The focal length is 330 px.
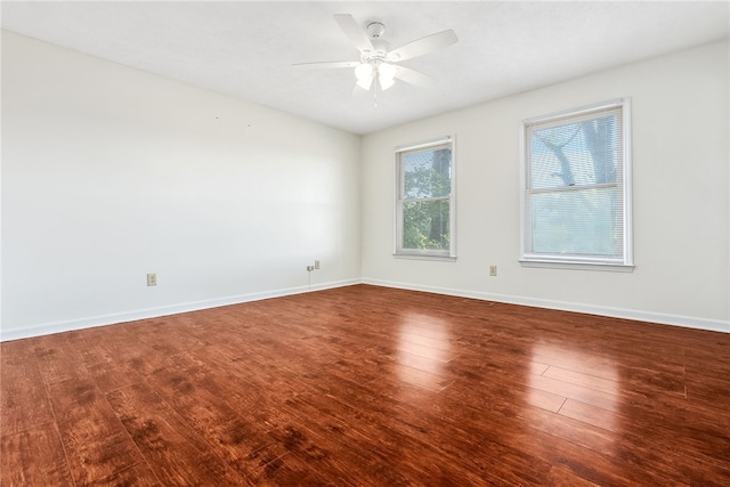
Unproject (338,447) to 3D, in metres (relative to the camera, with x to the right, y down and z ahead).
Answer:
(-0.10, 0.79, 1.28)

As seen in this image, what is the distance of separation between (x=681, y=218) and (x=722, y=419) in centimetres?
210

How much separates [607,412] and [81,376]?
9.17 ft

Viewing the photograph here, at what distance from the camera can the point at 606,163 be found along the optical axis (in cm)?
327

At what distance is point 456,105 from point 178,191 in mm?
3370

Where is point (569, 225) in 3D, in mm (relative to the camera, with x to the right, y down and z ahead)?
(2178, -194, 3520)

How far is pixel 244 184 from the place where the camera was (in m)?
3.99

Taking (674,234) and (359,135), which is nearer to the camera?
(674,234)

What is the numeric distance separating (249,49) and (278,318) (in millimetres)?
2432

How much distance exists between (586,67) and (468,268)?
7.88ft

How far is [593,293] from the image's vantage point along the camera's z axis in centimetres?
333

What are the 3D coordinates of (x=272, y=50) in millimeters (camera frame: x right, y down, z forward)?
(-799, -1656, 2842)

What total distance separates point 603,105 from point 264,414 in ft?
12.8

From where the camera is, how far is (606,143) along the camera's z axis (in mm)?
3275

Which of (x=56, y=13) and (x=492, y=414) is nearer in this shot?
(x=492, y=414)

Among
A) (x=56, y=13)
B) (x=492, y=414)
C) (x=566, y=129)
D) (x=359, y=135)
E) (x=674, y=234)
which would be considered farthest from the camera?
(x=359, y=135)

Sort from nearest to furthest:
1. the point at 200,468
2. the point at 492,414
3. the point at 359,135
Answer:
the point at 200,468, the point at 492,414, the point at 359,135

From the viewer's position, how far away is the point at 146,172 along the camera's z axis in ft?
10.6

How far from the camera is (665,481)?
3.57 feet

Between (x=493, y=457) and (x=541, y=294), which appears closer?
(x=493, y=457)

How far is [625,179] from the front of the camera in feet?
10.2

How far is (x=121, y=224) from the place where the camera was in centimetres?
308

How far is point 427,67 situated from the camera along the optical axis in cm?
314
